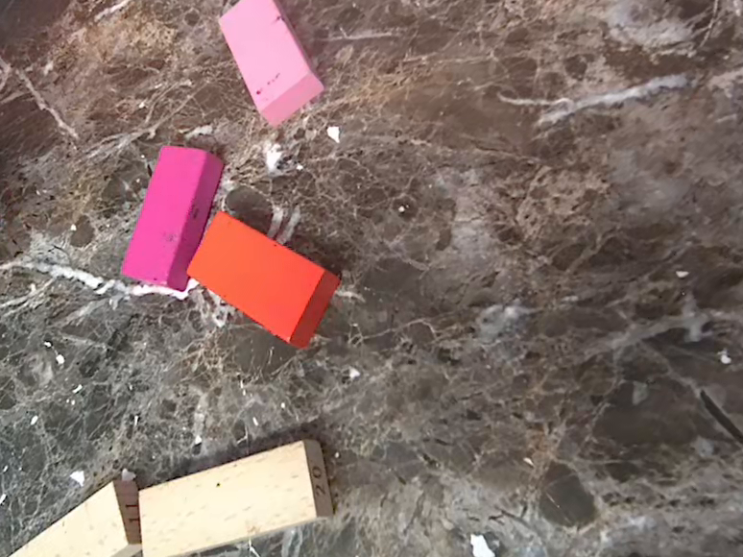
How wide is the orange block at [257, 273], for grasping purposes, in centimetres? ~2.9 centimetres
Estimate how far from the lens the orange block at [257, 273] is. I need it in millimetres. ~260 millimetres
